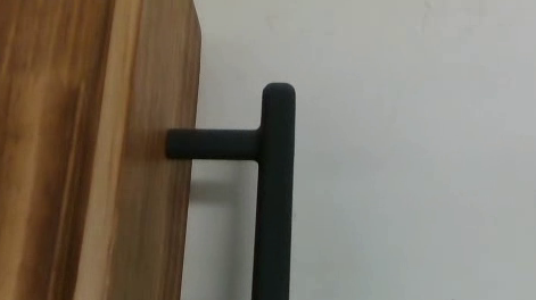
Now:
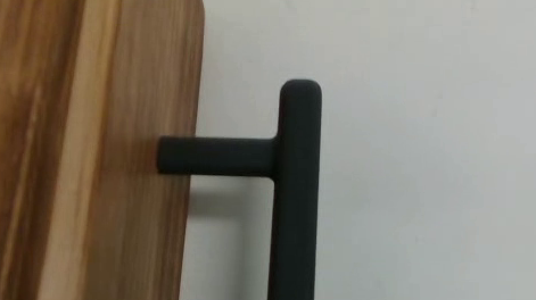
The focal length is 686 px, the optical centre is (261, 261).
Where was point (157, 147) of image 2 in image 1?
[166, 138]
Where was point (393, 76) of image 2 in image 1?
[359, 83]
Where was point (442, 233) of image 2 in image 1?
[399, 211]
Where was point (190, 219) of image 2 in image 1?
[191, 204]
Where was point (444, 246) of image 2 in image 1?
[401, 222]
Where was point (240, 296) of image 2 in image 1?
[232, 264]
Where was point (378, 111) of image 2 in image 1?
[347, 112]
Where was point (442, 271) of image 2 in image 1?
[399, 242]
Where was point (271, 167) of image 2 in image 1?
[256, 152]
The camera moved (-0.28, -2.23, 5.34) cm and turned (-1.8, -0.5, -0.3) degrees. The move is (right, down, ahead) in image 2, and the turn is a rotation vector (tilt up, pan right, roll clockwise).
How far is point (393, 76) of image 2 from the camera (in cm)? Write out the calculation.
Match in image 1: (359, 83)
Lens distortion: small
With the camera's turn undone = (359, 83) rotated by (1.8, 0.5, 0.3) degrees = (367, 60)
Parallax in x = 367 − 393 = -26 px
Pixels from centre = 367 − 261 = 106 px
Depth = (focal length × move right − pixels from centre × move ahead) ÷ parallax = (686 × (-0.28) − 106 × 5.34) ÷ (-26) = (-192.08 − 566.04) ÷ (-26) = -758.12 ÷ (-26) = 29.2 cm
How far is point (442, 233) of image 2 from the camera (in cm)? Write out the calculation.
Match in image 1: (399, 211)
Lens distortion: small
With the camera's turn undone = (399, 211) rotated by (1.8, 0.5, 0.3) degrees = (406, 190)
Parallax in y = 190 − 233 = -43 px
Pixels from centre = 190 − 261 = -71 px
Depth = (focal length × move down − pixels from centre × move ahead) ÷ parallax = (686 × (-2.23) − (-71) × 5.34) ÷ (-43) = (-1529.78 − (-379.14)) ÷ (-43) = -1150.64 ÷ (-43) = 26.8 cm
